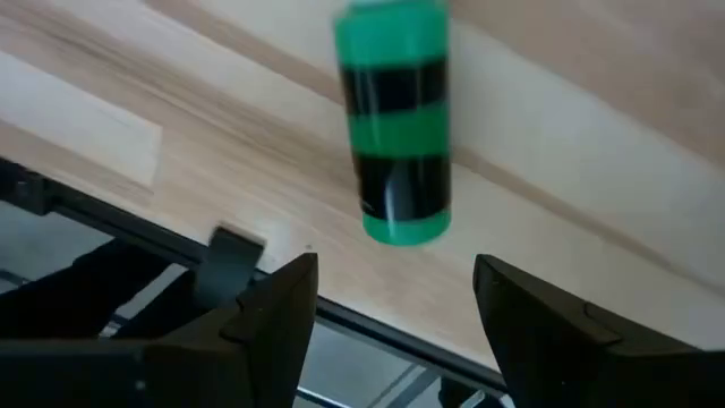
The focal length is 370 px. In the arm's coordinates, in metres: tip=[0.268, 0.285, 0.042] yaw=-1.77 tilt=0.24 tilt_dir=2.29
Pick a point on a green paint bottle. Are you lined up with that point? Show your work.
Green paint bottle: pixel (391, 32)
Going straight down, the gripper lands at: (403, 223)
Offset right in the image: about -0.007 m
Offset up in the image: about 0.061 m
Image right, in the arm's axes = (cos(yaw), sin(yaw)) = (cos(-1.77), sin(-1.77)) = (-0.198, -0.980)
Image up, in the arm's axes = (-sin(yaw), cos(yaw)) = (0.980, -0.198)
Move = offset right * image right + offset up * image up = -0.007 * (-0.198, -0.980) + 0.061 * (0.980, -0.198) = (0.061, -0.005) m
New position = tip + move = (0.268, 0.285) + (0.061, -0.005) = (0.329, 0.280) m
Length of the move = sqrt(0.061^2 + (-0.005)^2) = 0.061 m
Lined up (within 0.02 m)? 0.061 >= 0.02, so no
